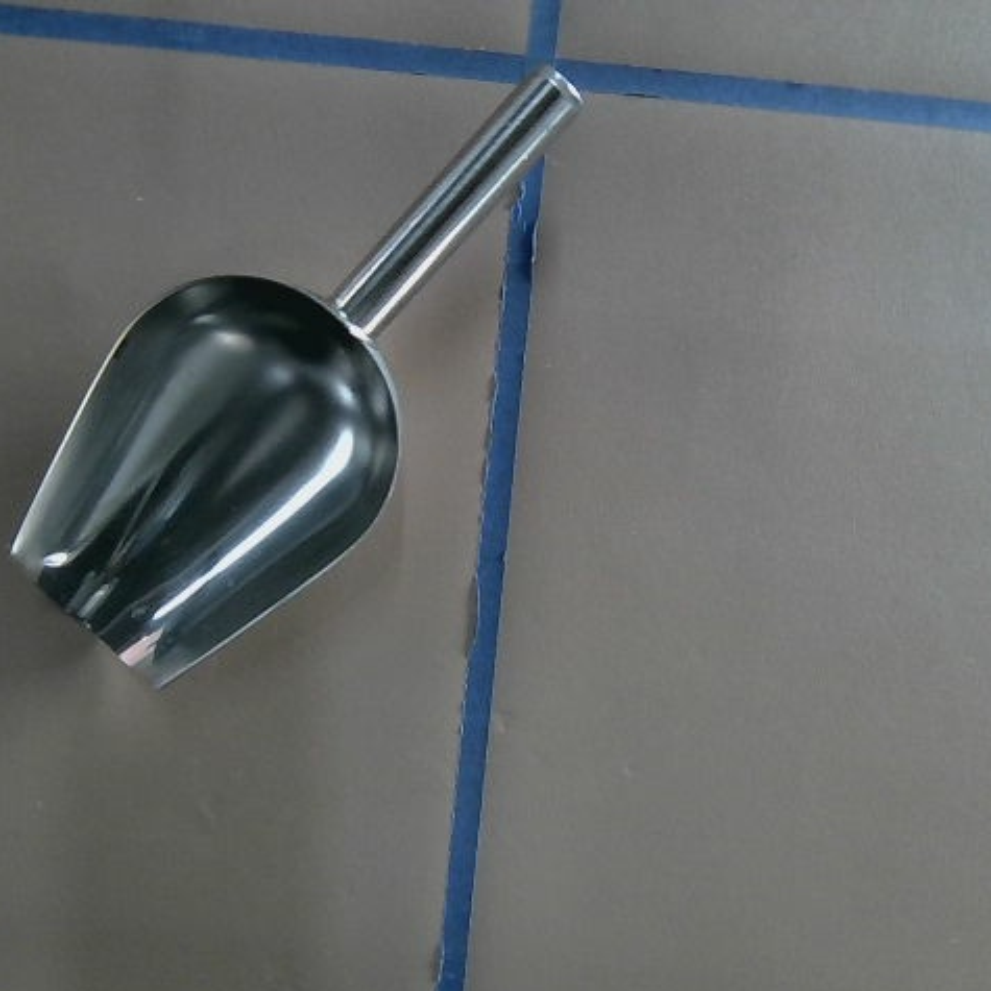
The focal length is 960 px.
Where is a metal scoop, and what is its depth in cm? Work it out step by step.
Location: (218, 491)
Edge pixels: (80, 622), (556, 71)
Apparent span = √((556 − 80)² + (622 − 71)²) = 728 px
Physical span ≈ 23.3 cm
Depth = focal length × physical span / apparent span = 960 × 23.3 / 728 = 30.7 cm
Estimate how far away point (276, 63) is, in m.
0.330
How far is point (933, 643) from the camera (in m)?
0.348
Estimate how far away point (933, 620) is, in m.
0.347
